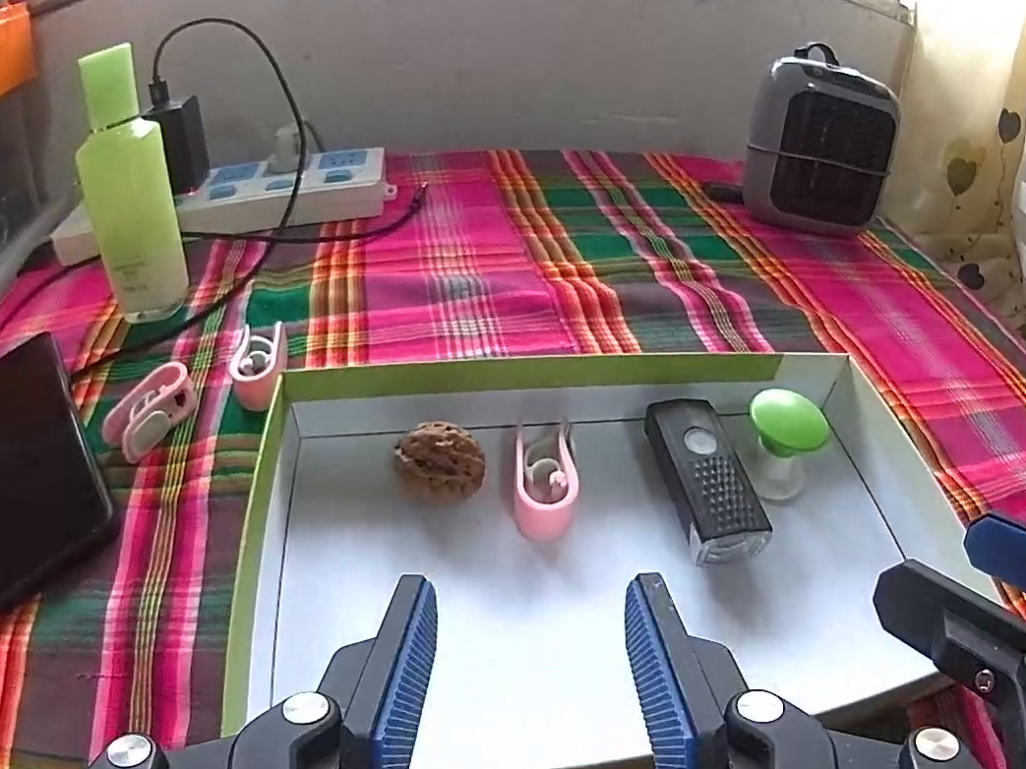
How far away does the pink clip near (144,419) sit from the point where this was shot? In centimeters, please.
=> I'd estimate 21.3 cm.
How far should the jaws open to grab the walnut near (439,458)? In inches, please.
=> That'd be about 1.2 in.
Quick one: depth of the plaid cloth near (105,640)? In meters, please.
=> Looks like 0.163 m.
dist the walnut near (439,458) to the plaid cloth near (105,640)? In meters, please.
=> That's roughly 0.137 m.
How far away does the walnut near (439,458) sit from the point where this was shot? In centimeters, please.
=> That's 20.0 cm.
